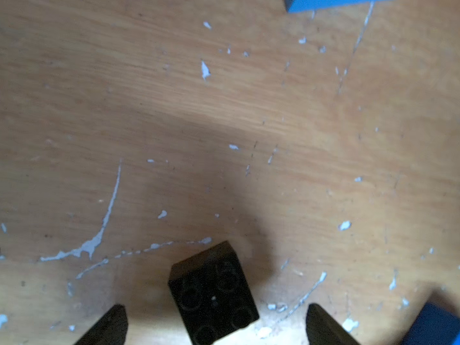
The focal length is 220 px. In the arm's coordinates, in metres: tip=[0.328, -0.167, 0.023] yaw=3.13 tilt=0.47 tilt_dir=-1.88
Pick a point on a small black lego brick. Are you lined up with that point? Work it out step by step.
Small black lego brick: pixel (213, 294)
Going straight down, the gripper lands at: (211, 314)
Offset right in the picture ≈ 0.000 m
Offset up in the picture ≈ 0.011 m
Picture right, in the arm's axes = (cos(yaw), sin(yaw)) = (cos(3.13), sin(3.13)) = (-1.000, 0.012)
Picture up, in the arm's axes = (-sin(yaw), cos(yaw)) = (-0.012, -1.000)
Move = offset right × picture right + offset up × picture up = 0.000 × (-1.000, 0.012) + 0.011 × (-0.012, -1.000) = (0.000, -0.011) m
Target = tip + move = (0.328, -0.167) + (0.000, -0.011) = (0.328, -0.178) m
Length of the move = √(0.000² + (-0.011)²) = 0.011 m
Lined up (within 0.02 m)? 0.011 < 0.02, so yes
